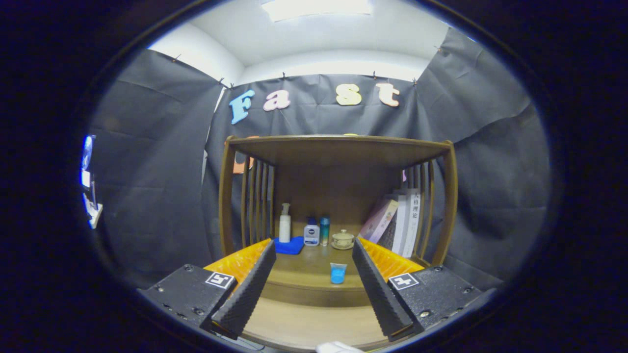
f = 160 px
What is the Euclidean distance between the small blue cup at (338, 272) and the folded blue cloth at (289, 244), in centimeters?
25.9 centimeters
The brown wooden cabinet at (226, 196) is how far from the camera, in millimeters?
331 millimeters
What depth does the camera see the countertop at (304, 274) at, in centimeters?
34.0 centimeters
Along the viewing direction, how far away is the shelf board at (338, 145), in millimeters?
350 millimeters
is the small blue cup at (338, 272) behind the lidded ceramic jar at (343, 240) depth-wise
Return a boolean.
False
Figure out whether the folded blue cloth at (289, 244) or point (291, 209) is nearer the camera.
The folded blue cloth at (289, 244)
